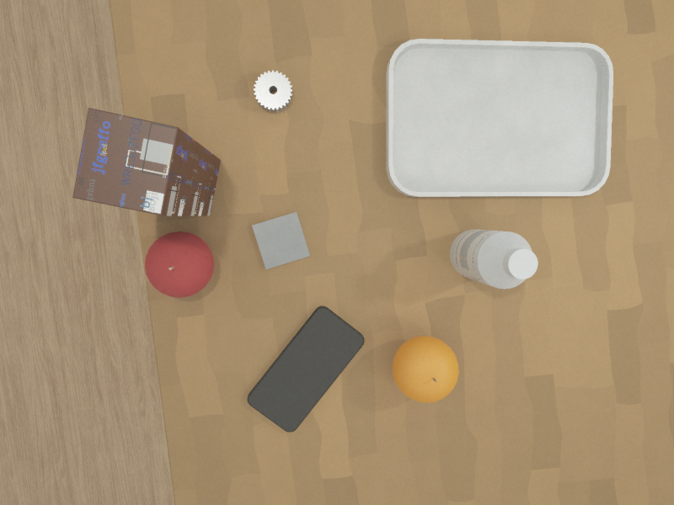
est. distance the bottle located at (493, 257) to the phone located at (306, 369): 259 millimetres
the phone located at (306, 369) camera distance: 600 millimetres
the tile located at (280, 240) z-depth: 589 millimetres
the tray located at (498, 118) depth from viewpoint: 603 millimetres
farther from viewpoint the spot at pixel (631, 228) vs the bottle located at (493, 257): the spot at pixel (631, 228)
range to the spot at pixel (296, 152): 588 millimetres
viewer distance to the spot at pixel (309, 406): 604 millimetres
